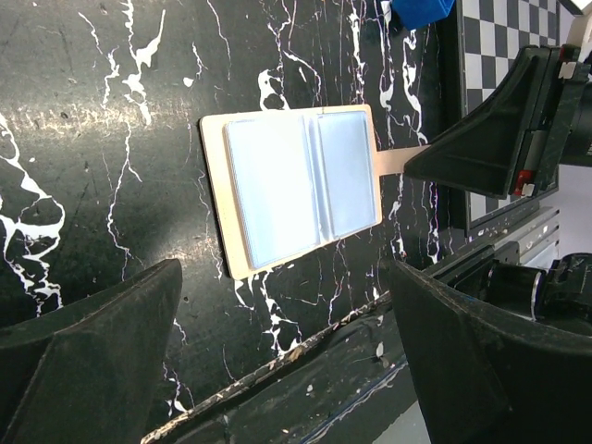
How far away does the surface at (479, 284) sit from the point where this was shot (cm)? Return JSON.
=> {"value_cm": 45.9}
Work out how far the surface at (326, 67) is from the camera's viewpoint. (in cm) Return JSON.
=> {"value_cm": 27.8}
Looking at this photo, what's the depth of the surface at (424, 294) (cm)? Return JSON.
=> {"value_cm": 11.3}
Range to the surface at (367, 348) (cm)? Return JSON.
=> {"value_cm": 33.9}
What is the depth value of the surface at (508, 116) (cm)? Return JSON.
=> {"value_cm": 24.4}
